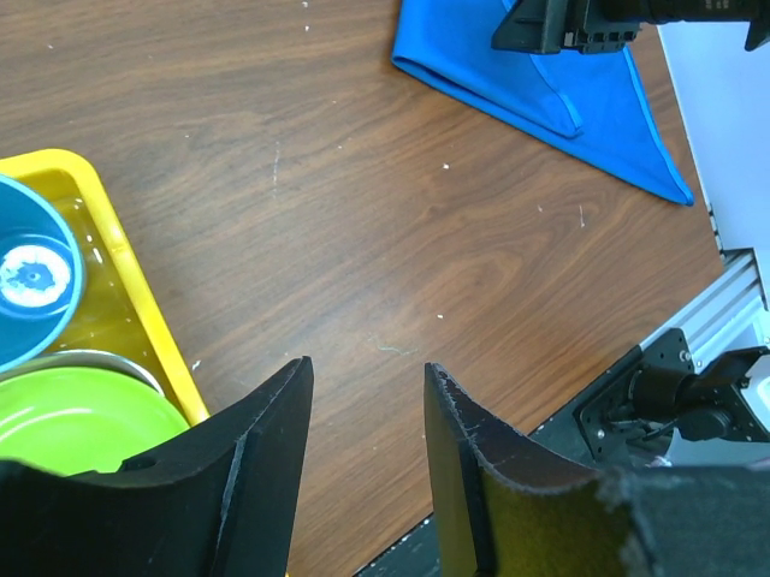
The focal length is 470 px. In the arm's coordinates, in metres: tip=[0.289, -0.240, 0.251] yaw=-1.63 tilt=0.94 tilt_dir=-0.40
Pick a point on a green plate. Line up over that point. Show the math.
Green plate: pixel (70, 420)
Where the gripper would land: (249, 330)
Error right in the picture: about -0.107 m
Error up in the picture: about -0.045 m
Picture right, in the arm's axes = (cos(yaw), sin(yaw)) = (cos(-1.63), sin(-1.63)) = (-0.059, -0.998)
Picture up, in the arm's axes = (-sin(yaw), cos(yaw)) = (0.998, -0.059)
Move = error right * picture right + error up * picture up = -0.107 * (-0.059, -0.998) + (-0.045) * (0.998, -0.059) = (-0.039, 0.109) m
Target = tip + move = (0.289, -0.240) + (-0.039, 0.109) = (0.250, -0.131) m
Distance to move = sqrt((-0.039)^2 + 0.109^2) = 0.116 m
Lined up already (within 0.02 m)? 0.116 >= 0.02, so no
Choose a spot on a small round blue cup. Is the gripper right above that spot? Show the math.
Small round blue cup: pixel (41, 259)
Where the gripper would land: (249, 330)
Error right in the picture: about -0.132 m
Error up in the picture: about 0.049 m
Picture right, in the arm's axes = (cos(yaw), sin(yaw)) = (cos(-1.63), sin(-1.63)) = (-0.059, -0.998)
Picture up, in the arm's axes = (-sin(yaw), cos(yaw)) = (0.998, -0.059)
Move = error right * picture right + error up * picture up = -0.132 * (-0.059, -0.998) + 0.049 * (0.998, -0.059) = (0.057, 0.129) m
Target = tip + move = (0.289, -0.240) + (0.057, 0.129) = (0.346, -0.111) m
Distance to move = sqrt(0.057^2 + 0.129^2) = 0.141 m
Lined up (within 0.02 m)? 0.141 >= 0.02, so no
